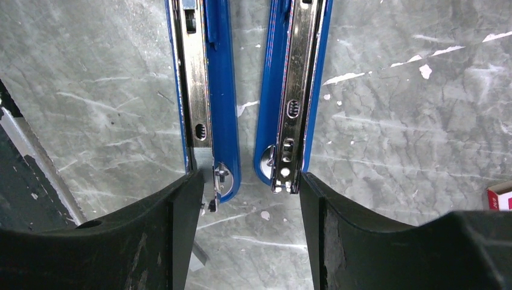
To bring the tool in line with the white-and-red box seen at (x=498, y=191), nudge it right.
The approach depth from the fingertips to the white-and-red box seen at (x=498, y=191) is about 10 millimeters.
